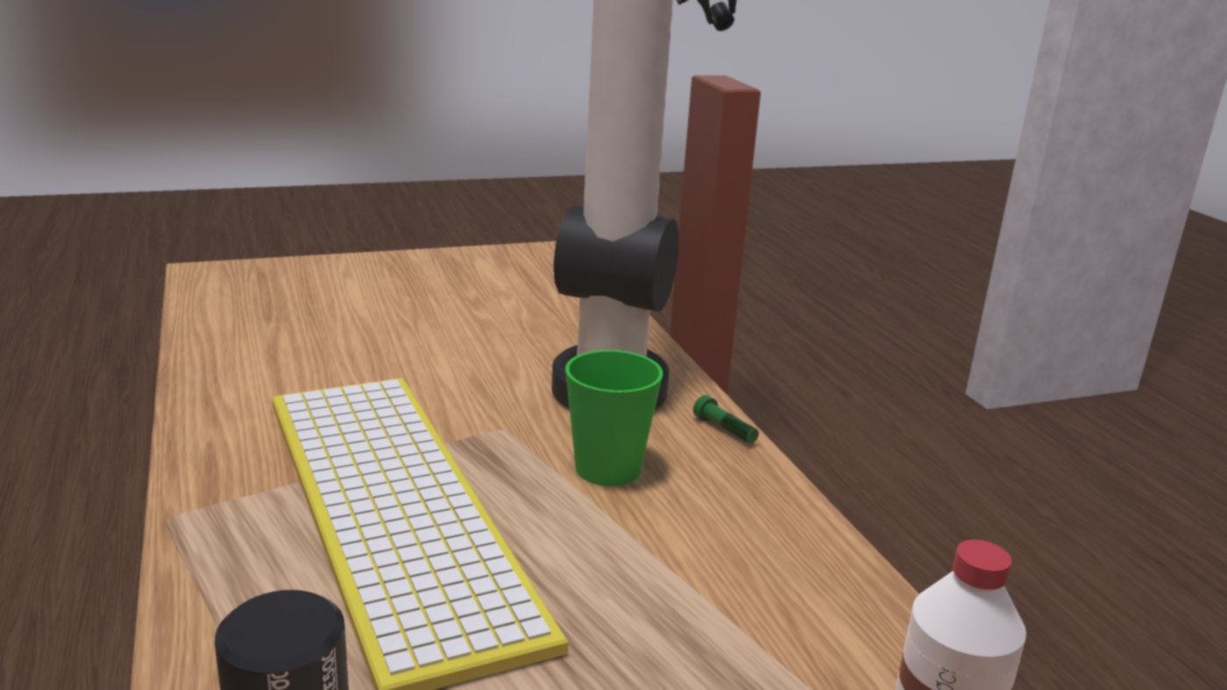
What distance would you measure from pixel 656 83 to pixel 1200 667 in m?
1.889

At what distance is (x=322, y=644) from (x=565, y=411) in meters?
0.529

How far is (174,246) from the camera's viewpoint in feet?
13.398

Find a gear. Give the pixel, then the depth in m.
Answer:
(721, 17), 1.260 m

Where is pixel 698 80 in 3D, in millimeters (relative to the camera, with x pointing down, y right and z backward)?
(-526, 170, -2100)

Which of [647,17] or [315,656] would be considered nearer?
[315,656]

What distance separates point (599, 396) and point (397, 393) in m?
0.251

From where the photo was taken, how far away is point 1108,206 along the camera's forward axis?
3.004 metres

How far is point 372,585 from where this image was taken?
0.762m

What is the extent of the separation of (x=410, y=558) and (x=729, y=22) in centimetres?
78.5

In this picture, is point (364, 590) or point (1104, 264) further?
point (1104, 264)

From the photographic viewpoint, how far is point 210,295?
128.3cm

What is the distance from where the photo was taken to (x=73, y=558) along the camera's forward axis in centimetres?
226.8

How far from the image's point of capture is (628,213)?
0.985 meters

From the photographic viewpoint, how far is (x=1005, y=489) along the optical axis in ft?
9.018

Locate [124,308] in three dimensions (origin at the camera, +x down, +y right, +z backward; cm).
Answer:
(-12.1, -162.4, -350.8)

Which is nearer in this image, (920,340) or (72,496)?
(72,496)

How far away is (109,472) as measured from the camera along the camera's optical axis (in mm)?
2587

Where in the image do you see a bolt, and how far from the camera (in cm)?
(724,418), 102.7 cm
